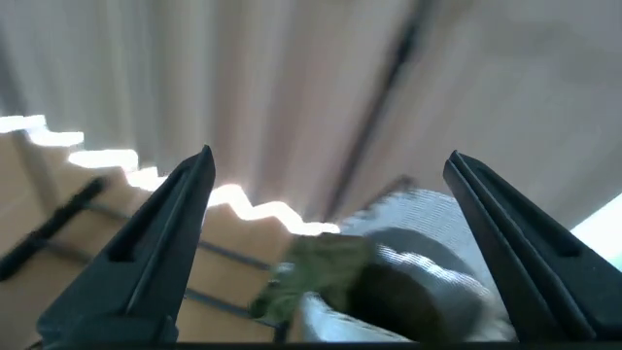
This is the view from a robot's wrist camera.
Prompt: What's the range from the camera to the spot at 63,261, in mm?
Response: 868 mm.

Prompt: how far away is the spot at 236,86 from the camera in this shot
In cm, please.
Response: 89.1 cm.

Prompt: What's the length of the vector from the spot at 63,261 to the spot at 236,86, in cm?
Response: 68.2 cm.

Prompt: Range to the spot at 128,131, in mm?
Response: 1056 mm.

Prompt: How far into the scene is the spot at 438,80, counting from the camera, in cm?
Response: 82.3 cm.

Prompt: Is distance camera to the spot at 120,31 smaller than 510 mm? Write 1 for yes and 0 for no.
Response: 0

